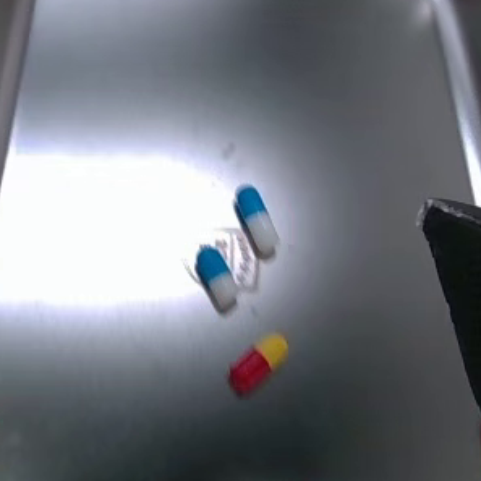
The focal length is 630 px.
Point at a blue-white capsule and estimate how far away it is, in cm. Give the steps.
Position in the image: (250, 206)
Endpoints: (240, 187), (273, 253)
Apparent size = √((273 − 240)² + (253 − 187)²) = 74 px
True size ≈ 2.4 cm
Depth = focal length × true size ÷ apparent size = 630 × 2.4 ÷ 74 = 20.4 cm
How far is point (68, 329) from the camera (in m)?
0.19
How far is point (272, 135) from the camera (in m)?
0.22
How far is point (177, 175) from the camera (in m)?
0.21
